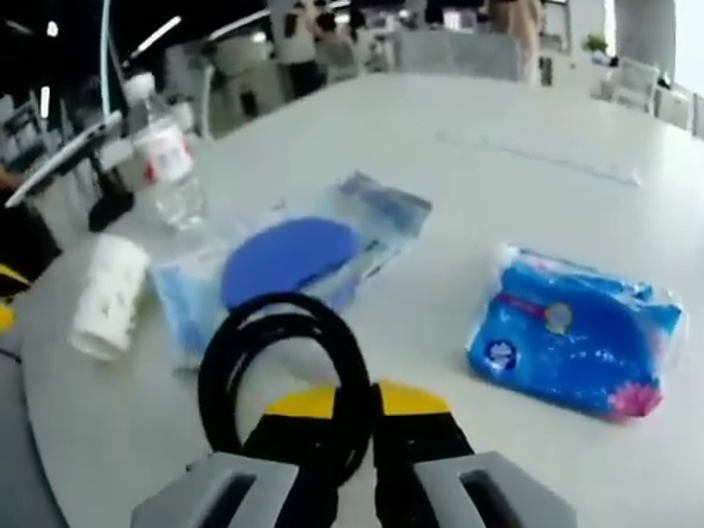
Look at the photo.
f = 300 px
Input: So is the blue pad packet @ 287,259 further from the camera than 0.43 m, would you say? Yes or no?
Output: no
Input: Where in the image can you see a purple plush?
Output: I'd need a view that shows the purple plush, and this one doesn't.
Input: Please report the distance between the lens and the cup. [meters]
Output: The distance from the camera to the cup is 0.162 m.
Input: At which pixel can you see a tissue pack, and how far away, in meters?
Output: 575,332, 0.134 m
